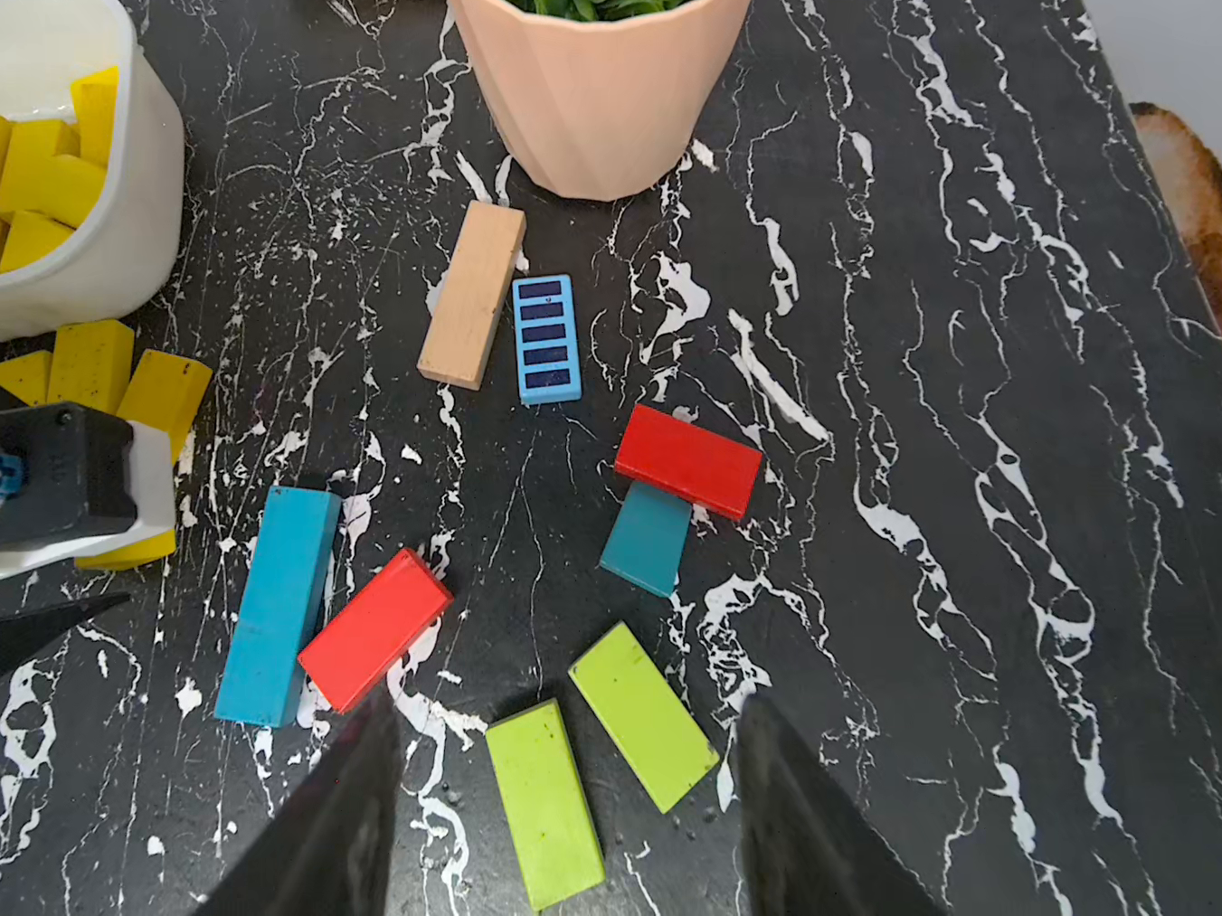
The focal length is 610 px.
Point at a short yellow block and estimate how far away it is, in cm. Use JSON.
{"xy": [91, 353], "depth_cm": 30.0}
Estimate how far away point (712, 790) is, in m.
0.25
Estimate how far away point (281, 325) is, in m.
0.32
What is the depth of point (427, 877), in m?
0.24
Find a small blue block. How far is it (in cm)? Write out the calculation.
Position in the image: (297, 533)
Endpoints: (242, 597), (318, 616)
Size in the image = √((318 − 242)² + (616 − 597)²) = 78 px
True size ≈ 3.3 cm
Depth = focal length × true size ÷ size in the image = 610 × 3.3 ÷ 78 = 25.8 cm
